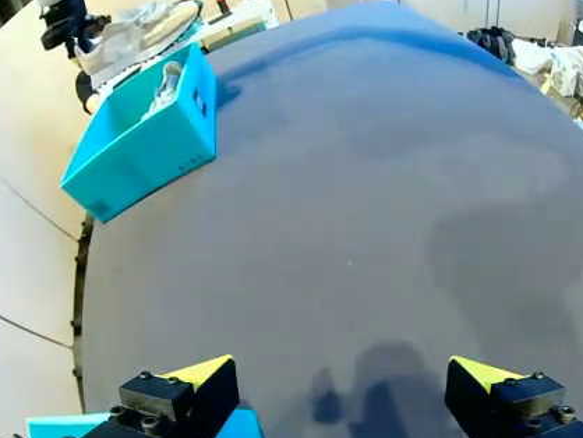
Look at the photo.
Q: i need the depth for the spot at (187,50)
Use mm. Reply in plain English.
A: The camera is separated from the spot at (187,50) by 646 millimeters.
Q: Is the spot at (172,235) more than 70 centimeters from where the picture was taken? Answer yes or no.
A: No
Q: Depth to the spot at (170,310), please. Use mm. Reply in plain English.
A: The distance from the camera to the spot at (170,310) is 372 millimeters.
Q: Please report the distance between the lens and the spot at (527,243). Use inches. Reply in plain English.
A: The camera is separated from the spot at (527,243) by 10.3 inches.
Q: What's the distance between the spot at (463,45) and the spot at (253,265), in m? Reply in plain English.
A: Measured point to point, the spot at (463,45) and the spot at (253,265) are 0.684 meters apart.
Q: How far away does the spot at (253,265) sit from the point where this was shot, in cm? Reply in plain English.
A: Relative to the camera, the spot at (253,265) sits at a depth of 36.6 centimeters.
